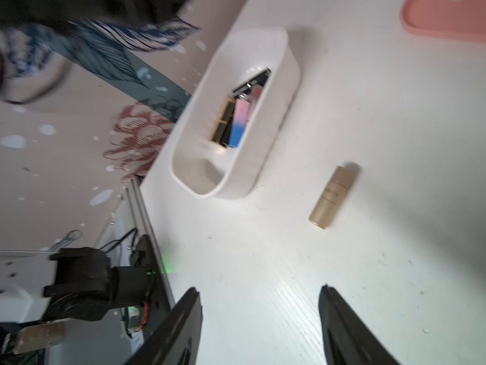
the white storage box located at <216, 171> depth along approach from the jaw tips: 27.5 cm
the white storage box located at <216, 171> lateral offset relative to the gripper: 8.0 cm to the left
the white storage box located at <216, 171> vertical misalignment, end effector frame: 6.4 cm down
